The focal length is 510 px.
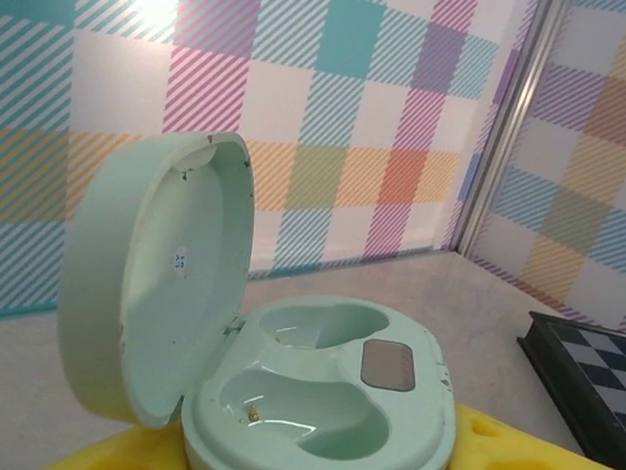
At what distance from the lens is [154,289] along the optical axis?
0.080m

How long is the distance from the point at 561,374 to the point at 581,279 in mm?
333

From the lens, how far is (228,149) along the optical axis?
0.302ft

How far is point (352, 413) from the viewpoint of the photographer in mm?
72

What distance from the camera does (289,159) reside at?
2.071ft

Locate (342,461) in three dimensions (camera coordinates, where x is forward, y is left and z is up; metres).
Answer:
(0.061, -0.004, -0.027)

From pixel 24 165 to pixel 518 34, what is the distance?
2.427 feet

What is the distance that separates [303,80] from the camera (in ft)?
1.950

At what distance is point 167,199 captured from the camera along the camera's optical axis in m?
0.081

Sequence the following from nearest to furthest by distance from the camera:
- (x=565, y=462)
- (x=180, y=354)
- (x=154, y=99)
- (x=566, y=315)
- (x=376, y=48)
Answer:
(x=565, y=462) → (x=180, y=354) → (x=154, y=99) → (x=376, y=48) → (x=566, y=315)

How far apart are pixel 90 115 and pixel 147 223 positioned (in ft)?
1.446

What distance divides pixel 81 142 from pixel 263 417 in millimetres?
460

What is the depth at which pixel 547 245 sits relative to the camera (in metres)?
0.854

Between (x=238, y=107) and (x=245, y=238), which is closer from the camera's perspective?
(x=245, y=238)

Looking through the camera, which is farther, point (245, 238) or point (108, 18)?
point (108, 18)

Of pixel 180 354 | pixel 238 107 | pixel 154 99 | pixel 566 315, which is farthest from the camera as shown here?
pixel 566 315

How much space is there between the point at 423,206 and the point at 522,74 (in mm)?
270

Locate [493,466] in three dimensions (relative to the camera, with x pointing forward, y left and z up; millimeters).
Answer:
(67, -24, -31)

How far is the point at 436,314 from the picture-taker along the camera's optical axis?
0.665 meters

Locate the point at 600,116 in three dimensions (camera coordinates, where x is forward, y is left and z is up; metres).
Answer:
(0.779, -0.441, 0.182)

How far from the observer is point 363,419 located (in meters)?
0.071

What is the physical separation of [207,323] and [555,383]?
0.552 metres
